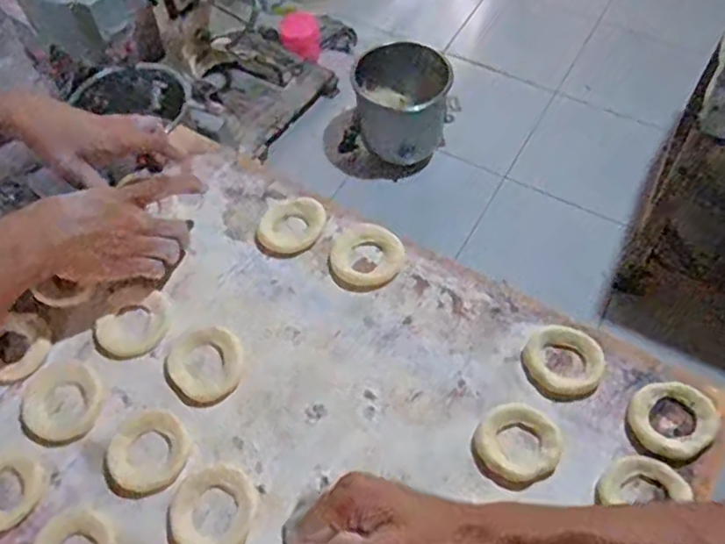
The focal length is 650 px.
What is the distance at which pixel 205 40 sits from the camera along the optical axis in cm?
192.7

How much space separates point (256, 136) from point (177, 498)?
5.184 feet

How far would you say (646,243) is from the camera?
151.9 centimetres

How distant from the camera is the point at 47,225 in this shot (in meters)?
0.606

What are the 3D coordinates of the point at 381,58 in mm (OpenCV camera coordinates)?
(51, -580, 1752)

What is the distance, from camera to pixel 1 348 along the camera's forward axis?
22.72 inches

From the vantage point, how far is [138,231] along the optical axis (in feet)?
1.861

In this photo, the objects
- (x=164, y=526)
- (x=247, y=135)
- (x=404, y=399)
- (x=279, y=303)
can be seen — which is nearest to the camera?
(x=164, y=526)

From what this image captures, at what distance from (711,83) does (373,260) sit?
2.772ft

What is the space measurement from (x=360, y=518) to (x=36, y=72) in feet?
5.226

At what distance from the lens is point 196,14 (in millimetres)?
1878

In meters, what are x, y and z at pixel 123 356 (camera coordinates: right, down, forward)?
(-0.210, 0.074, 0.567)

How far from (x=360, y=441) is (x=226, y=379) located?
12.6 cm

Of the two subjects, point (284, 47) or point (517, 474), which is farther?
point (284, 47)

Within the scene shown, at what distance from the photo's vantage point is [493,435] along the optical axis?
50.5cm

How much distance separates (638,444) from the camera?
50.3 centimetres

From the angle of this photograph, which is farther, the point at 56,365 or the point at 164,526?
the point at 56,365

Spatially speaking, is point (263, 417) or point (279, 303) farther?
point (279, 303)

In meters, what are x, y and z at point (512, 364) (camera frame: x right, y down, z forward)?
(0.127, 0.078, 0.547)

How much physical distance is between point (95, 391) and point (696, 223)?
1.318 m

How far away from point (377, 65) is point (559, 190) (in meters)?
0.628

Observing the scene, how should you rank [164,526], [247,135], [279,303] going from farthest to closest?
[247,135] > [279,303] > [164,526]

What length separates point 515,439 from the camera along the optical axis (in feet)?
1.671
